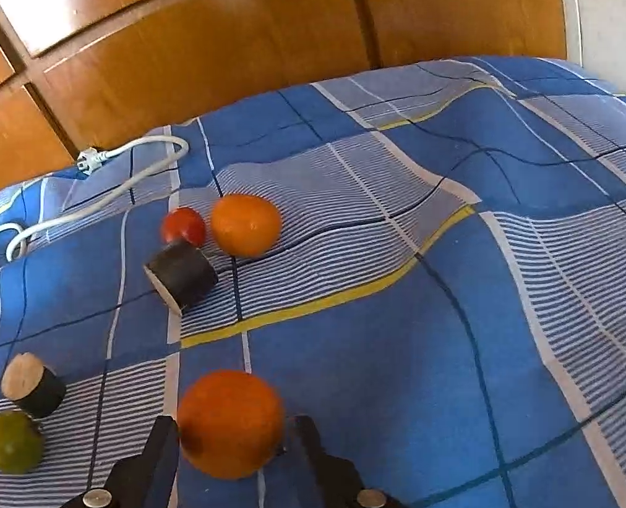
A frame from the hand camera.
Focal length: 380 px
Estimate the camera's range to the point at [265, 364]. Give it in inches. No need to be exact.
6 inches
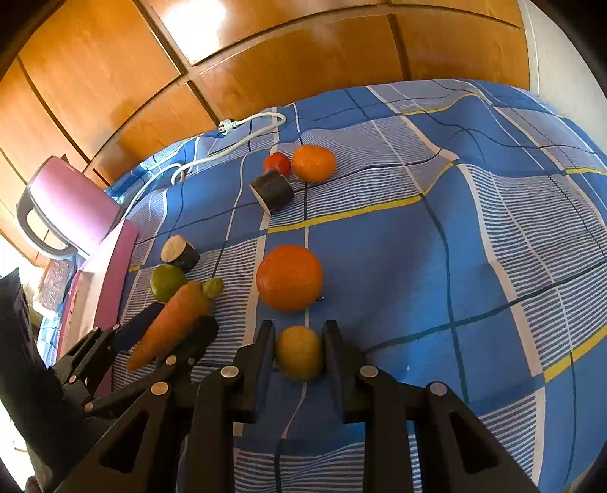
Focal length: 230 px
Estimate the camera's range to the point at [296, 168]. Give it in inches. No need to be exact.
8 inches
